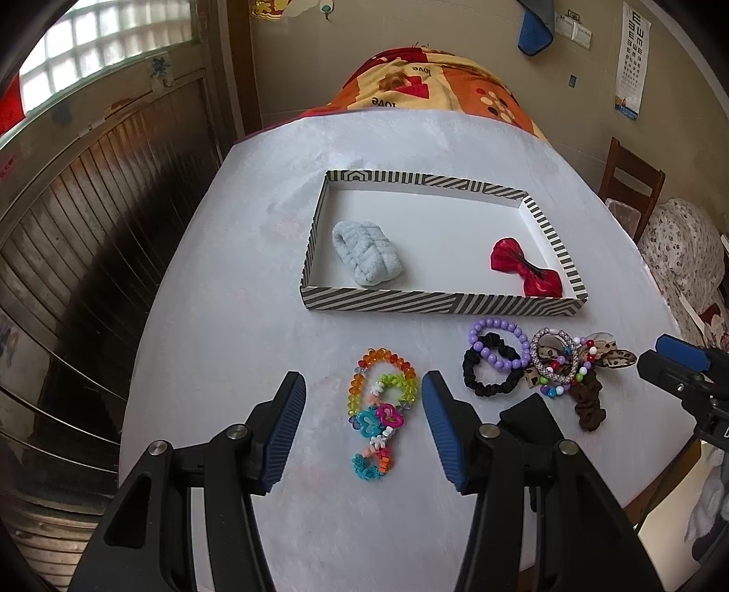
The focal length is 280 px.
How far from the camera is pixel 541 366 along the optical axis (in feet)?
0.760

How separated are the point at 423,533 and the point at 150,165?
2.115ft

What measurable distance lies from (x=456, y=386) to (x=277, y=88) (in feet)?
2.984

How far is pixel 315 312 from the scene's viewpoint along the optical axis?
28.0 centimetres

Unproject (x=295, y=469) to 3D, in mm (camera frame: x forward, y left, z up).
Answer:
(194, 56, -133)

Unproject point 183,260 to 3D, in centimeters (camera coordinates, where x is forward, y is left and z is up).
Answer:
(31.7, 24.4, 6.0)

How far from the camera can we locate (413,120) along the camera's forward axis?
46.8cm

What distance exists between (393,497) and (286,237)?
1.028 ft

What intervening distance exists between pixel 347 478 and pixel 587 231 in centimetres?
56.6

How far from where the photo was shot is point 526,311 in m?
0.276

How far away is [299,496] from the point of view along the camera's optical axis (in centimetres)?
18.1

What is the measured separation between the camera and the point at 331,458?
201 millimetres

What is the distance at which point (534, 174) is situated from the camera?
0.468m

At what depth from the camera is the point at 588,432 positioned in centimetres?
20.3

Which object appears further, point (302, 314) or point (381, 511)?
point (302, 314)

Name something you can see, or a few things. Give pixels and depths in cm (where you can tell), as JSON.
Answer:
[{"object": "fluffy pale-blue cloth band", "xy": [367, 253]}, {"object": "glossy red satin bow", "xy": [526, 267], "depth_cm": 30.7}]

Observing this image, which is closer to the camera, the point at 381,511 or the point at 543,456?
the point at 543,456

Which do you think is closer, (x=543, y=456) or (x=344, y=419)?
(x=543, y=456)
